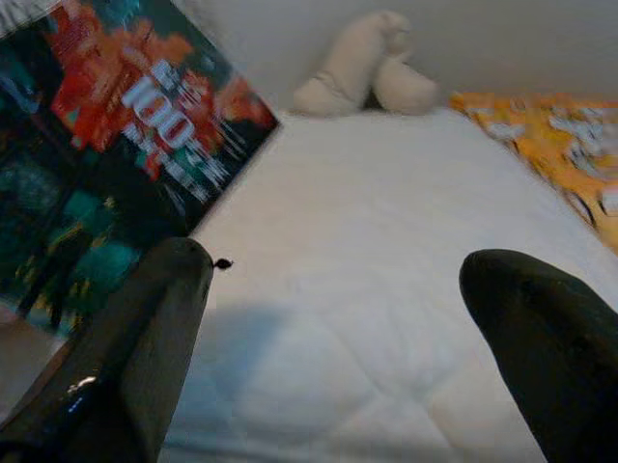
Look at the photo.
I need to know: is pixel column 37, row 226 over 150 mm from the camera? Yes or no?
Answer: Yes
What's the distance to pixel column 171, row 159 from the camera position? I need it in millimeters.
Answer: 262 mm
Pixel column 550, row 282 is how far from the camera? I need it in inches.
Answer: 2.9 in
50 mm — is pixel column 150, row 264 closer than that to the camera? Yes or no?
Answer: No
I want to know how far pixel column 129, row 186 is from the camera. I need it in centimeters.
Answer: 24.7 cm
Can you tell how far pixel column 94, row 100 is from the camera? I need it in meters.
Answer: 0.232 m
